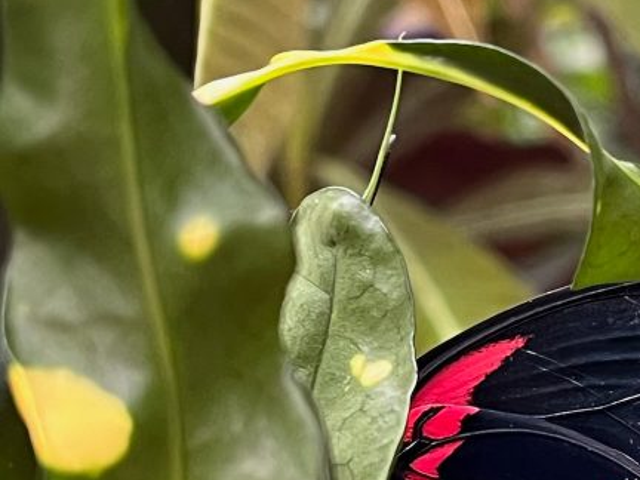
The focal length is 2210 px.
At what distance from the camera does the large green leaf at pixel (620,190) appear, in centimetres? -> 24.3
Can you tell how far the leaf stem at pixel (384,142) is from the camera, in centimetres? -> 25.2
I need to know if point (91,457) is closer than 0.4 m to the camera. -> Yes
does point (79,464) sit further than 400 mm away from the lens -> No
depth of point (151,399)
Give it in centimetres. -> 19.4
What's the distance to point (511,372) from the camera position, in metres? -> 0.277
